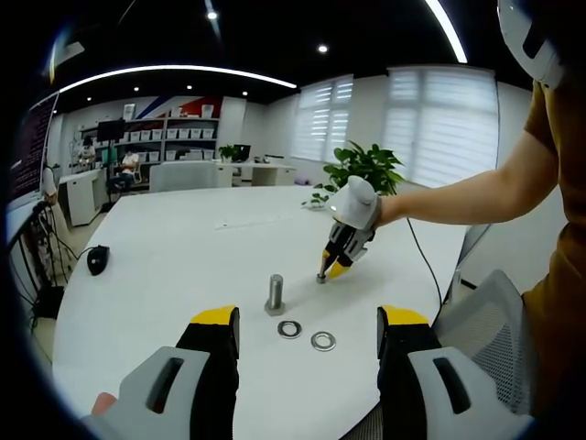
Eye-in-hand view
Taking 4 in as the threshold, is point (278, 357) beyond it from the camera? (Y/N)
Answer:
Y
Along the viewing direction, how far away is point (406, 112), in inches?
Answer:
Depth: 83.7 in.
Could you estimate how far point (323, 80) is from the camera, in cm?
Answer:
It's 328.2 cm away.
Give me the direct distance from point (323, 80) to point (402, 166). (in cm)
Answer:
Approximately 264.1 cm.
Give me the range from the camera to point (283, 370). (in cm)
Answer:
About 18.9 cm from the camera.
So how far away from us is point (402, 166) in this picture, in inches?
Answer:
Around 91.9 in.
